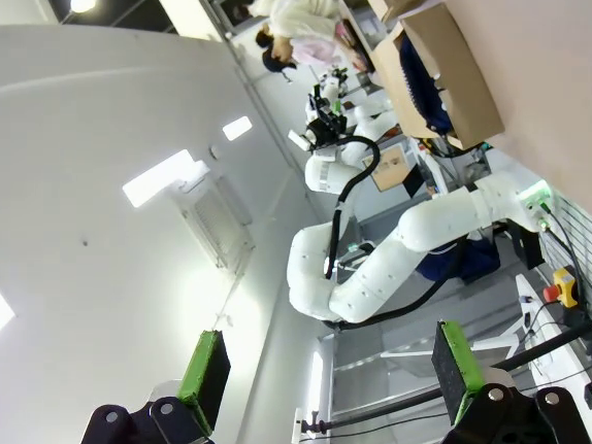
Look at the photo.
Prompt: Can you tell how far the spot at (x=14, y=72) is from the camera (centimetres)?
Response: Approximately 173.1 centimetres.

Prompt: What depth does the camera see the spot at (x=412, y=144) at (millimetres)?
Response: Approximately 3101 millimetres.

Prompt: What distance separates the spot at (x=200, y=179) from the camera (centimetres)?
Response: Depth: 331.6 centimetres.

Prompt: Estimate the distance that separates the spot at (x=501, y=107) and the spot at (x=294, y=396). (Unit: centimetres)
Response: Approximately 292.7 centimetres.

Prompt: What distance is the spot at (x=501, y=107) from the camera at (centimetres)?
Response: I'd estimate 52.1 centimetres.

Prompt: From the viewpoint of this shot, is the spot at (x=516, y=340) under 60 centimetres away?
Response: No.

